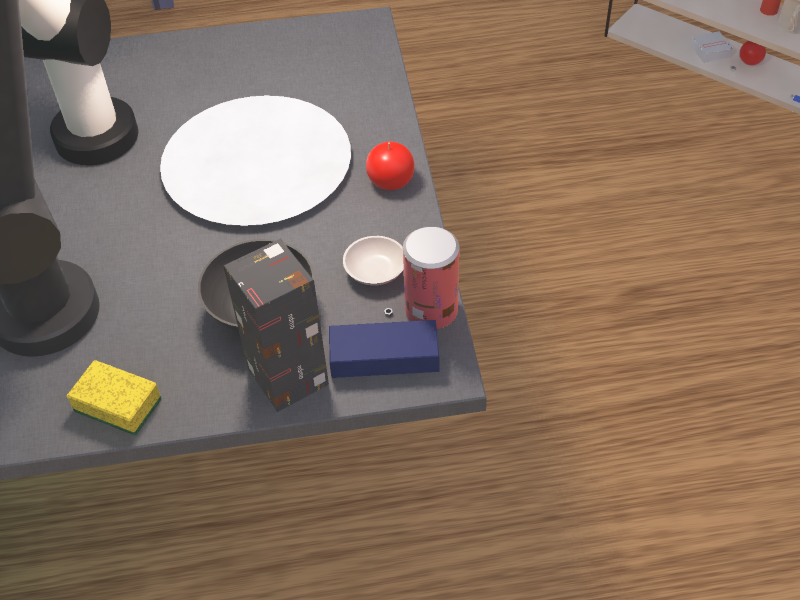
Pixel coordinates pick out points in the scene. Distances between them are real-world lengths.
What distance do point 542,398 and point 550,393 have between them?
0.065 ft

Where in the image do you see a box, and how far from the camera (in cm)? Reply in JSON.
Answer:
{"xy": [278, 323], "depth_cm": 109.9}

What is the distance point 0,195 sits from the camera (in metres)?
1.110

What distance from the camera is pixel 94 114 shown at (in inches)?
57.21

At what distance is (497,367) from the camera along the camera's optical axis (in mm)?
2044

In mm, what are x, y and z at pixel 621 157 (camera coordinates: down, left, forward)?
(-332, -517, 2420)

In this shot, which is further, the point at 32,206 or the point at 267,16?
the point at 267,16

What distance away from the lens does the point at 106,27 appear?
1396mm

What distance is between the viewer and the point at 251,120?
1.532 m

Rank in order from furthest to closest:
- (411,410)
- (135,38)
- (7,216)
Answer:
(135,38) → (411,410) → (7,216)

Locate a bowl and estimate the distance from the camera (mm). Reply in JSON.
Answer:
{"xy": [374, 260], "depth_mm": 1351}

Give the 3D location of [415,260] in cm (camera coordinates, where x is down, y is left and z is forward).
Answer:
(-4.5, -1.8, 119.1)

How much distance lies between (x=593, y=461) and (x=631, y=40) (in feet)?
4.137

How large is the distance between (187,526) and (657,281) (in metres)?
1.070

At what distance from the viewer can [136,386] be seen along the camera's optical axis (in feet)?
3.928

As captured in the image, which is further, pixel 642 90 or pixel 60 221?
pixel 642 90

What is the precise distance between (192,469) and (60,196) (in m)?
0.659

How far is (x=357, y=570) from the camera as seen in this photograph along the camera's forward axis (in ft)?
5.835

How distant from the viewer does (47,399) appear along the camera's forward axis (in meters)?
1.230
